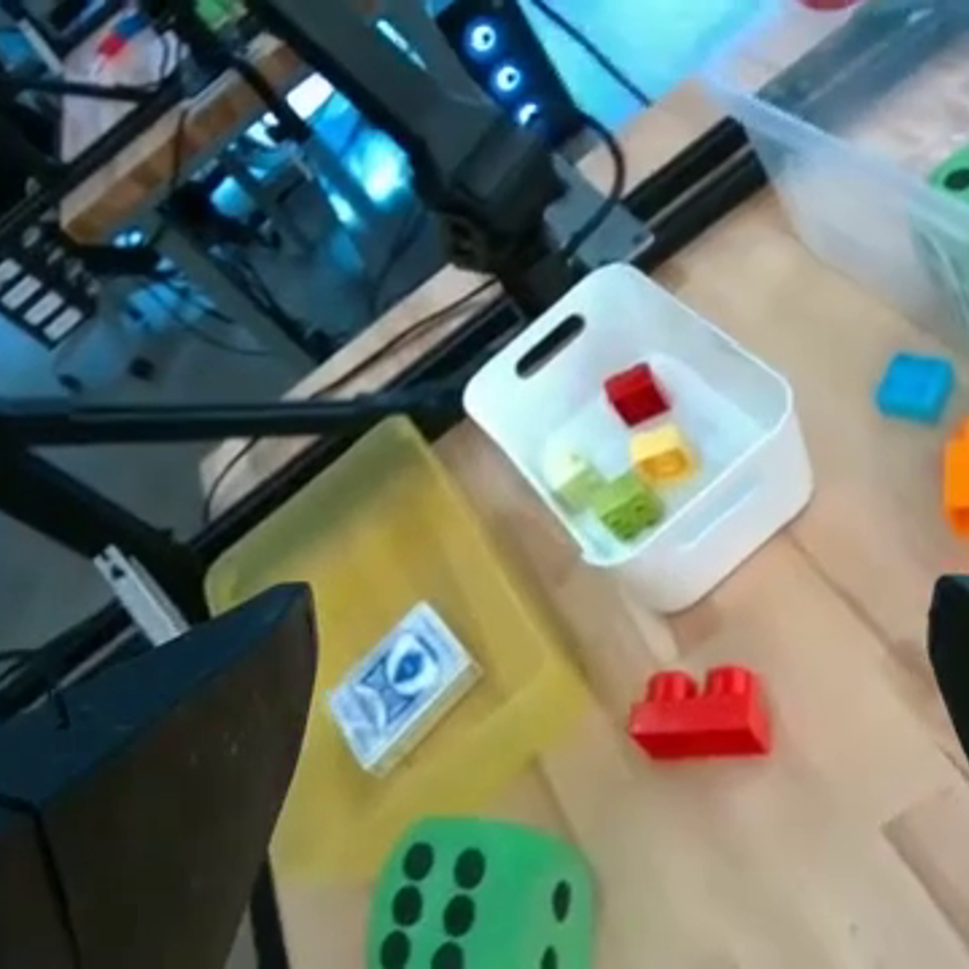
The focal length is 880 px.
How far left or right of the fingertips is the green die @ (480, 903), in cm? 4.6 cm to the left, roughly.
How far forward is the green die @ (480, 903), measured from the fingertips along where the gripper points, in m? It's 0.194 m.
